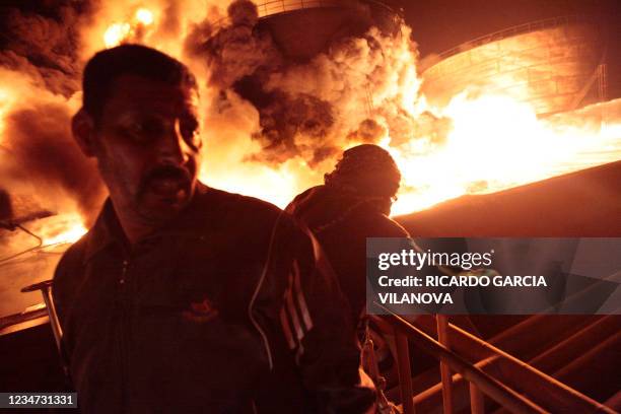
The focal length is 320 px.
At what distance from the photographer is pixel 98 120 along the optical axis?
1327mm

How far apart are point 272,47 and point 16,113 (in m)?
7.78

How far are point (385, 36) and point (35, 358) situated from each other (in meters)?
13.8

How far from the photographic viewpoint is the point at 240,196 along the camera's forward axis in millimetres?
1311

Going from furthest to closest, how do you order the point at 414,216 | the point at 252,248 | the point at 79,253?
the point at 414,216, the point at 79,253, the point at 252,248

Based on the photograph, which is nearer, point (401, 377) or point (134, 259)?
point (134, 259)

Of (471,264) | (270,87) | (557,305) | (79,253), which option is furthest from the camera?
(270,87)

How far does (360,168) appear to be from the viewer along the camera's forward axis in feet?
7.84

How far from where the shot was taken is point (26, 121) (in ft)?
18.4

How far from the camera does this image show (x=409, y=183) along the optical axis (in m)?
10.1

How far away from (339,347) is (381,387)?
138cm

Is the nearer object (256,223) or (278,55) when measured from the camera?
(256,223)

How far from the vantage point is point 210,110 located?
9305 mm

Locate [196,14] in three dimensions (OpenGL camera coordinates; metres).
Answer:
(-2.99, 5.04, -8.52)

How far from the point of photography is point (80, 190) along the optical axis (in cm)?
613

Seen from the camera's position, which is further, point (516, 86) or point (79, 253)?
point (516, 86)

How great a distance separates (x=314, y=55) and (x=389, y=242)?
11.0 m

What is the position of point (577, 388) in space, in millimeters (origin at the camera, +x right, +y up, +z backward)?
(2406, -1630, -2924)

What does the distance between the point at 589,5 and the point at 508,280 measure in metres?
15.1

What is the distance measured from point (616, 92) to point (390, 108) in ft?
35.0

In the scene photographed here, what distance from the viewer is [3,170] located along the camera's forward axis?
5.49m

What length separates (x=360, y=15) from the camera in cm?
1224

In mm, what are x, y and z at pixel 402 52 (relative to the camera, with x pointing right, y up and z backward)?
(3813, 6425, -13492)
